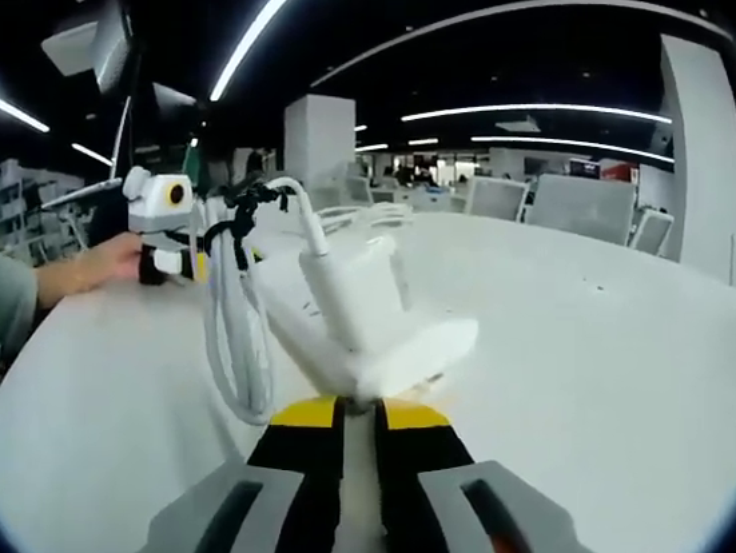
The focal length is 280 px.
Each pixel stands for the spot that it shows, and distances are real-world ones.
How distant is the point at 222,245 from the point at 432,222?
0.69 metres

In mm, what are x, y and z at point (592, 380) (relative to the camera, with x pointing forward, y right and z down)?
(129, 143, 66)

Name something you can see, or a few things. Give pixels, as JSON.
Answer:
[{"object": "looped white cable", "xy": [237, 331]}]

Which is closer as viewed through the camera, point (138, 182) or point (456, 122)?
point (138, 182)

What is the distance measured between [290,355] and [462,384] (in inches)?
4.10

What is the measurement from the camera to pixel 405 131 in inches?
189.71

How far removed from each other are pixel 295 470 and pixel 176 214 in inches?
12.02

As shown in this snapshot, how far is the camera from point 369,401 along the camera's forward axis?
119 millimetres

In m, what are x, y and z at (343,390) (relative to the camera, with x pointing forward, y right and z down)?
(0.125, -0.011, 0.053)

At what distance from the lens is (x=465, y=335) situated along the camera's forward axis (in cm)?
16.9

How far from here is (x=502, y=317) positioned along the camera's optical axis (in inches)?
8.58

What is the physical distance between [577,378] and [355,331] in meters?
0.14

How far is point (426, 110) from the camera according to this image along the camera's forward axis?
4.33 meters

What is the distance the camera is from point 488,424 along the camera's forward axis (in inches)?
4.42

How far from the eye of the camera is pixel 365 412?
0.398 feet

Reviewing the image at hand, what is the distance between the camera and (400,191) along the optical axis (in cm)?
314.5

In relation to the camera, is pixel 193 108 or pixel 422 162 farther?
pixel 422 162
